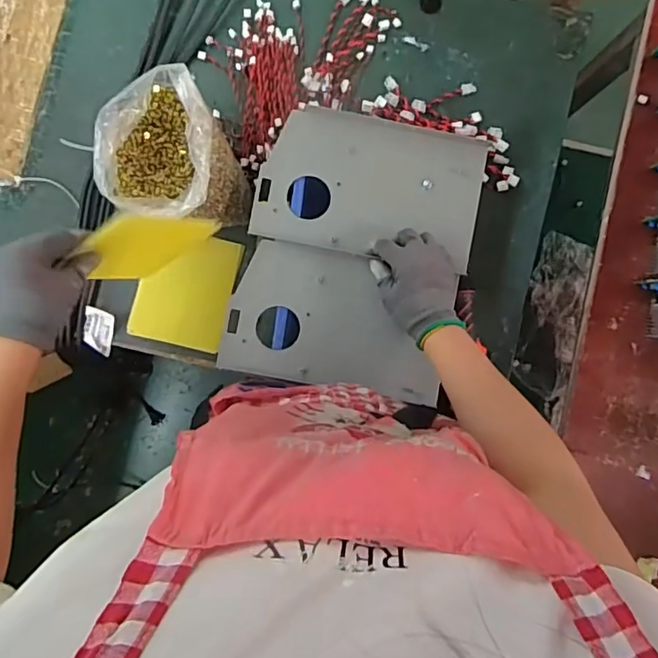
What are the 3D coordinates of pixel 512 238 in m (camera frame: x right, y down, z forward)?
(0.259, -0.127, 0.762)

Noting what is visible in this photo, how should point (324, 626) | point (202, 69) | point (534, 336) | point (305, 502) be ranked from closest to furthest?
point (324, 626) < point (305, 502) < point (202, 69) < point (534, 336)

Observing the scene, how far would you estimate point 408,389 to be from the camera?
0.662 m

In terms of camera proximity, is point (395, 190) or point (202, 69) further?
point (202, 69)

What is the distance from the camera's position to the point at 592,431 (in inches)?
27.51

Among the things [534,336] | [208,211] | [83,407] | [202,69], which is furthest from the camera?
[83,407]

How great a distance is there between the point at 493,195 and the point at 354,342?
30.1 centimetres

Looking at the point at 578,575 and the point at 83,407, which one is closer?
the point at 578,575

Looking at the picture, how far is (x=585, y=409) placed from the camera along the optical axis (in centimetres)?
70.0

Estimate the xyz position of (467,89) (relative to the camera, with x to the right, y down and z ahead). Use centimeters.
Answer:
(19.5, -33.7, 76.4)

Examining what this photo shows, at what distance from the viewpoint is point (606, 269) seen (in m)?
0.703

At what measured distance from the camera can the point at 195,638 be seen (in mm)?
232

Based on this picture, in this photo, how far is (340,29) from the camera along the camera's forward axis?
75.8 centimetres

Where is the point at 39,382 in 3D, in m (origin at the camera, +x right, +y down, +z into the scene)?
(-0.732, 0.134, 1.368)

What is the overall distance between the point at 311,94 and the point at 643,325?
1.772 ft

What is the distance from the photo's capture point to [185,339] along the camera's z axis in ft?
2.465

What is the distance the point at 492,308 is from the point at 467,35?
1.278 ft

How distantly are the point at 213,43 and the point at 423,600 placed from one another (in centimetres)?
74.6

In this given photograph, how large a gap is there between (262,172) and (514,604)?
553 mm

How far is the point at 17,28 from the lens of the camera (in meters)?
0.740

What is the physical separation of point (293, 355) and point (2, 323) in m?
0.313

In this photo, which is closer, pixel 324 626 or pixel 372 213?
pixel 324 626

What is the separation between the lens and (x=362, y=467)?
0.330m
